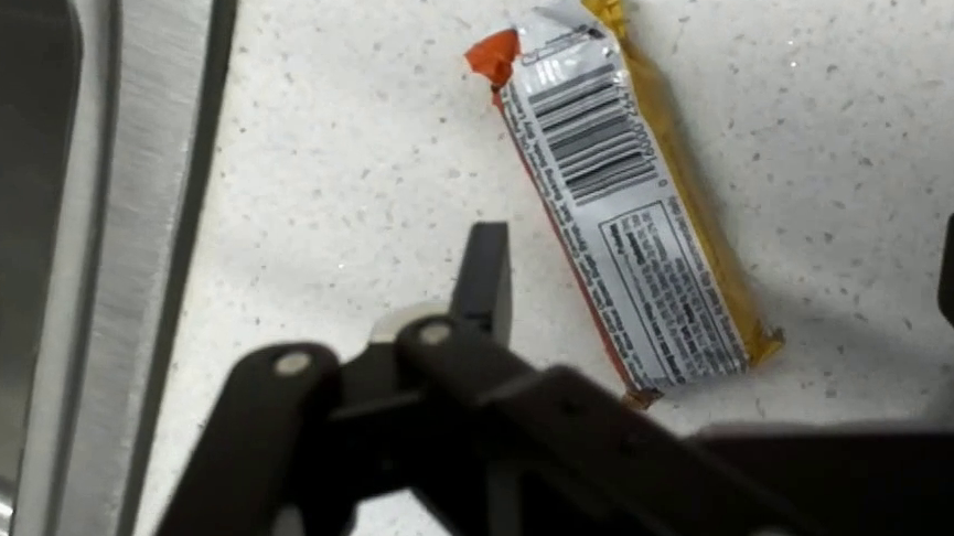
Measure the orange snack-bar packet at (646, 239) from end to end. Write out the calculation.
True size ≈ 11.1 cm
Opposite edges: (536, 9), (711, 375)
Apparent size = √((711 - 536)² + (375 - 9)²) = 406 px
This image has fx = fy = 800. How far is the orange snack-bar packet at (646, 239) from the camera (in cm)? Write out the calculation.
Distance from the camera = focal length × true size / apparent size = 800 × 11.1 / 406 = 21.9 cm
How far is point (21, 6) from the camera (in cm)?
34.6
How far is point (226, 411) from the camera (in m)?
0.10
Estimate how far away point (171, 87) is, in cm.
24.6
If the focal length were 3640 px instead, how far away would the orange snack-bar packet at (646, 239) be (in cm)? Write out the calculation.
Distance from the camera = focal length × true size / apparent size = 3640 × 11.1 / 406 = 99.5 cm
